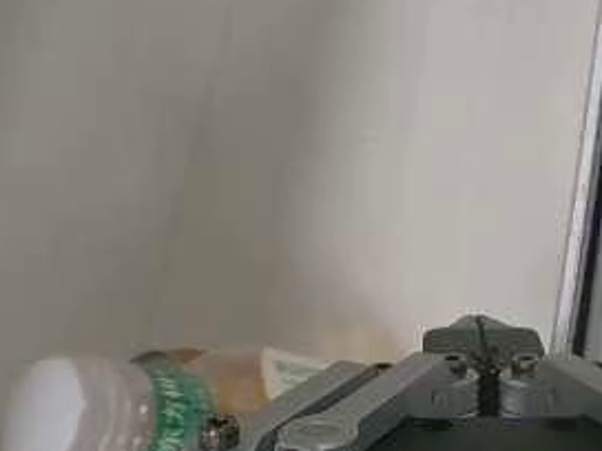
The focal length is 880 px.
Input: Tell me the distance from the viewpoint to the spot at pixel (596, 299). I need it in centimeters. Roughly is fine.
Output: That's 39 centimeters.
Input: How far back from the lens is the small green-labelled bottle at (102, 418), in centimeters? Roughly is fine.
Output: I'd estimate 29 centimeters.
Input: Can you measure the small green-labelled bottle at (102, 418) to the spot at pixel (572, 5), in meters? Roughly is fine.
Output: Approximately 0.31 meters.
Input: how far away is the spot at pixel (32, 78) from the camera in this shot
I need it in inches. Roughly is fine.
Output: Close to 20 inches.
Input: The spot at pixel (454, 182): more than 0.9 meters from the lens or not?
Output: No
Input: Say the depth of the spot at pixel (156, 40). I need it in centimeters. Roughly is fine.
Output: Looks like 57 centimeters.
